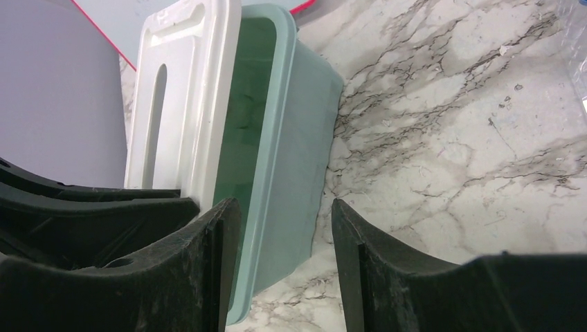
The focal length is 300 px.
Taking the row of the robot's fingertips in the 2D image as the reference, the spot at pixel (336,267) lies below it.
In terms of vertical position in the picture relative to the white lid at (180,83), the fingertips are further down.
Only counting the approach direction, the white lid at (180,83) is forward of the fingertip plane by 13.1 cm.
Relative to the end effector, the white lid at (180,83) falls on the left.
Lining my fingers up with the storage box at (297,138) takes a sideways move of 0.8 cm to the right.
